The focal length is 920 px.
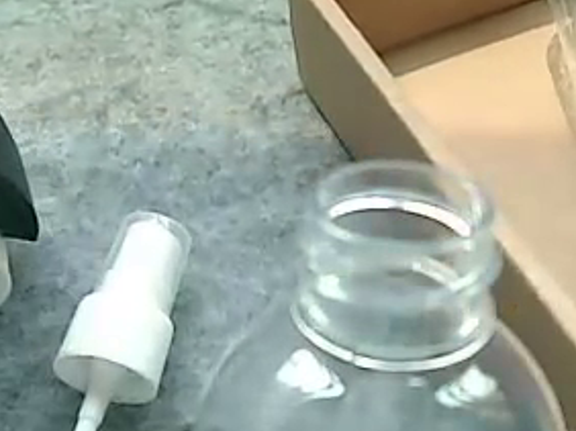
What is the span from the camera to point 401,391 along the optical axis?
0.10m

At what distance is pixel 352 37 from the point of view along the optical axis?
0.731 ft

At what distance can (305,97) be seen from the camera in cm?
27.0

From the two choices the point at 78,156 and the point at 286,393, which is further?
the point at 78,156

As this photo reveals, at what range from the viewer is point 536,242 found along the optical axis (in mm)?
232

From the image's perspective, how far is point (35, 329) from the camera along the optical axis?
22.4 cm

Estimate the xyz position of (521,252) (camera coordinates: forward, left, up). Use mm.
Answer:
(181, -47, -7)

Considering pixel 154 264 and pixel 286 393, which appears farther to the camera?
pixel 154 264

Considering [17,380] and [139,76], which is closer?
[17,380]

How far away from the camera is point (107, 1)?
300mm

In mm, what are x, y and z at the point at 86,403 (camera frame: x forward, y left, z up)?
(199, 43, -41)

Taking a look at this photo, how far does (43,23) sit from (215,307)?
0.398 feet

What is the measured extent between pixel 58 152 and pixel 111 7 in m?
0.06

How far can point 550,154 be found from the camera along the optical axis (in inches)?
9.85

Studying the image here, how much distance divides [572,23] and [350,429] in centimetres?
17.9

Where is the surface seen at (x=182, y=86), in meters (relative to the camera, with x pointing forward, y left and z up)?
(0.275, 0.031, 0.037)

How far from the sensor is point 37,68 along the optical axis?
0.926ft

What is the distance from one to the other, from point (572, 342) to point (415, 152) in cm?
5.7

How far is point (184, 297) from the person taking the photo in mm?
228

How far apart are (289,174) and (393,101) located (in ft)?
0.17

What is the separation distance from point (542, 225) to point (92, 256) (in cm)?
11.6

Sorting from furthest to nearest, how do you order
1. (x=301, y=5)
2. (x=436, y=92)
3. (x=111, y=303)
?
(x=436, y=92), (x=301, y=5), (x=111, y=303)

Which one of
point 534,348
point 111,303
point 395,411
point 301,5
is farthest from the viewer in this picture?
point 301,5
